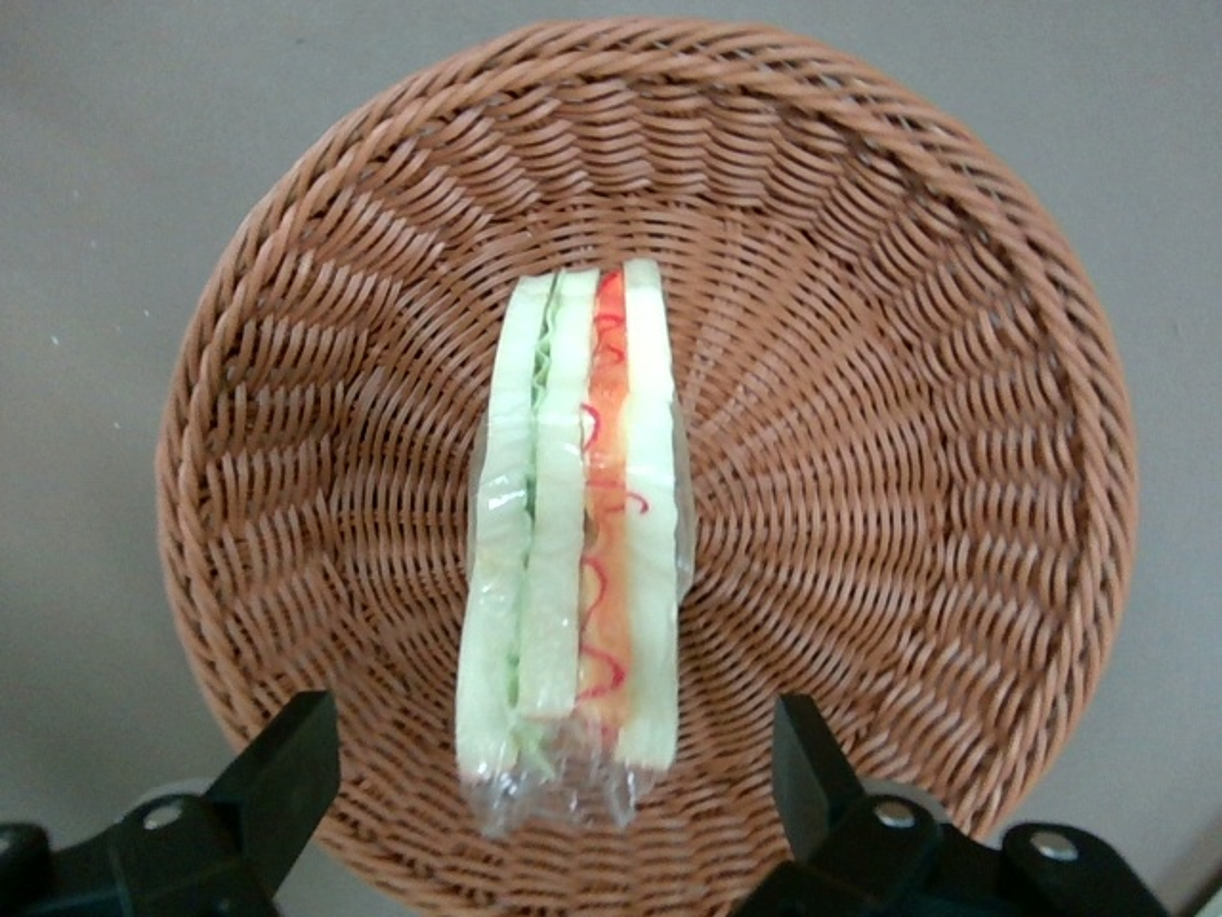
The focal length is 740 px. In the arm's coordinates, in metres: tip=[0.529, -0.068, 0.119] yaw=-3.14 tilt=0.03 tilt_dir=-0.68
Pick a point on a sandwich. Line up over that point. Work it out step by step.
Sandwich: pixel (571, 572)
Going straight down, the gripper lands at: (561, 705)
Offset right in the image ~ 0.002 m
Offset up in the image ~ 0.029 m
Image right, in the arm's axes = (cos(yaw), sin(yaw)) = (cos(-3.14), sin(-3.14)) = (-1.000, -0.002)
Image up, in the arm's axes = (-sin(yaw), cos(yaw)) = (0.002, -1.000)
Move = offset right * image right + offset up * image up = 0.002 * (-1.000, -0.002) + 0.029 * (0.002, -1.000) = (-0.002, -0.029) m
Target = tip + move = (0.529, -0.068) + (-0.002, -0.029) = (0.527, -0.097) m
Length of the move = sqrt((-0.002)**2 + (-0.029)**2) = 0.029 m
Lined up already (within 0.02 m)? 0.029 >= 0.02, so no
